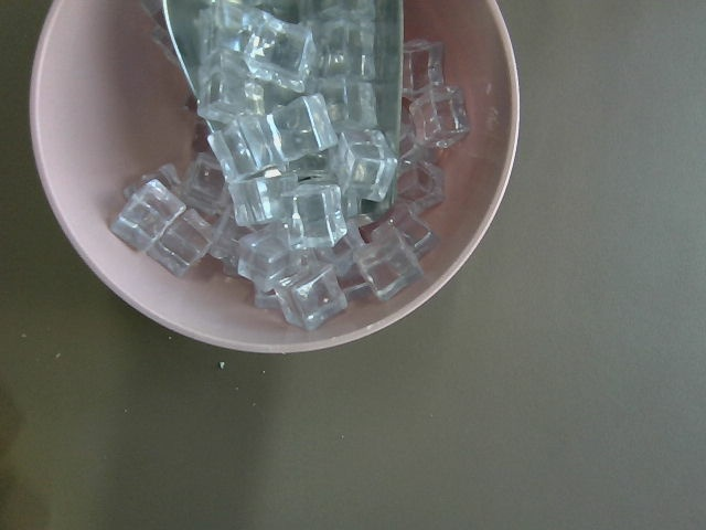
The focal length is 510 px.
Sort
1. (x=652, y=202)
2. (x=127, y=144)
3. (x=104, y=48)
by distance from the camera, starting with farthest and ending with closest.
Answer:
1. (x=652, y=202)
2. (x=127, y=144)
3. (x=104, y=48)

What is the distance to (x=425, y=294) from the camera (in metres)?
0.211

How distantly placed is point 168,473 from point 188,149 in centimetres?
19.2

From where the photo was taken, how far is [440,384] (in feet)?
1.001

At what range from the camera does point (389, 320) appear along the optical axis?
0.210m

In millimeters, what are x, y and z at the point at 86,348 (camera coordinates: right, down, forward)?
(-160, 51, 305)

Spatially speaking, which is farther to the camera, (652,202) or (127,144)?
(652,202)

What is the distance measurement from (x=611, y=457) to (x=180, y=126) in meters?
0.317

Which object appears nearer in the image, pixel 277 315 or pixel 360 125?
pixel 360 125

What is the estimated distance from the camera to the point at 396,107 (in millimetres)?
219

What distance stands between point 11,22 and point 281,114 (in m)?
0.214

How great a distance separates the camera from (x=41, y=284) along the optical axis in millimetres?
305

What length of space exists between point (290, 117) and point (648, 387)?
260 millimetres

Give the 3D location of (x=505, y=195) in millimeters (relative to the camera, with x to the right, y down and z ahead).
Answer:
(90, -40, 303)

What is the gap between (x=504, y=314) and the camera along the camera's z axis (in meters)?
0.304

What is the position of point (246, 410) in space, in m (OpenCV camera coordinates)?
(-0.065, 0.088, 0.306)

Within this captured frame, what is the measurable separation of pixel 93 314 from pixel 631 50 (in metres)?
0.356

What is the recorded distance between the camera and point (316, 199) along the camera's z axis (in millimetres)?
217

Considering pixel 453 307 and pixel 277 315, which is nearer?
pixel 277 315

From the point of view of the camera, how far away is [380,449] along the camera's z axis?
306 millimetres

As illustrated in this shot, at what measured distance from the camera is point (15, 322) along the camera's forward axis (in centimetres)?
30.5

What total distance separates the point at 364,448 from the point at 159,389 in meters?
0.128

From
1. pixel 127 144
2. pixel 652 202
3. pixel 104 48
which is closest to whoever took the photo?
pixel 104 48
